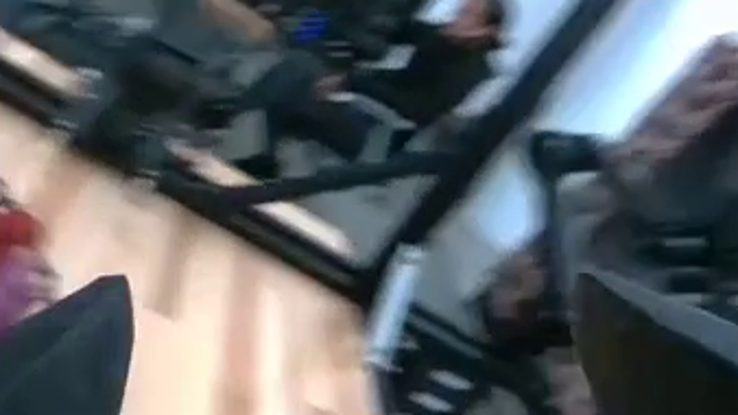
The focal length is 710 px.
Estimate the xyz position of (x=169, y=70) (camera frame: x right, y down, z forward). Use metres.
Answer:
(-0.221, -0.151, 0.757)

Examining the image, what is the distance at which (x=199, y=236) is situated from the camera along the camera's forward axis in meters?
0.790

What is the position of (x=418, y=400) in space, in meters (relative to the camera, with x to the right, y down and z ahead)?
(0.062, 0.256, 0.962)

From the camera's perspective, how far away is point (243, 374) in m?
0.639

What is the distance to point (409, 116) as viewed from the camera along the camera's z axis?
9.178 ft

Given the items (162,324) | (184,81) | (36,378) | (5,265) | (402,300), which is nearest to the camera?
(36,378)

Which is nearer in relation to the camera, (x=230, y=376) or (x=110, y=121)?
(x=230, y=376)

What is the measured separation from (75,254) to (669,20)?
436.5 centimetres

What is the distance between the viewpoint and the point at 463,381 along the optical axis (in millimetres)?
978

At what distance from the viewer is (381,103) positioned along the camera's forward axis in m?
2.768

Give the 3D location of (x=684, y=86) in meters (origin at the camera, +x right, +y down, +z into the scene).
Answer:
(1.467, -0.574, 3.479)

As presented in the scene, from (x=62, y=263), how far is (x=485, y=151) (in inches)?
18.87

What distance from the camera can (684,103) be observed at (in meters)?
3.409

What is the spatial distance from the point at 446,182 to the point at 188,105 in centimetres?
31.4

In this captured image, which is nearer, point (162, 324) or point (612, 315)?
point (612, 315)

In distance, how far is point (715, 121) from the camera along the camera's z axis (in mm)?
3212

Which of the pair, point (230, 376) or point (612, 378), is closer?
point (612, 378)

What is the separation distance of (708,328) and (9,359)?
8.0 cm

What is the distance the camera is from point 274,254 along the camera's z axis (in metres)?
0.874

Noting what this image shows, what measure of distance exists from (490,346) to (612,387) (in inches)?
37.54

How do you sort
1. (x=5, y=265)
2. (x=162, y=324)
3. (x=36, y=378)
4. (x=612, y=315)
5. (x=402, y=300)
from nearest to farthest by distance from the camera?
(x=36, y=378)
(x=612, y=315)
(x=5, y=265)
(x=162, y=324)
(x=402, y=300)

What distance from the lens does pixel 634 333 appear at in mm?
95

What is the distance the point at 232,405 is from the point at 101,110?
38.4cm
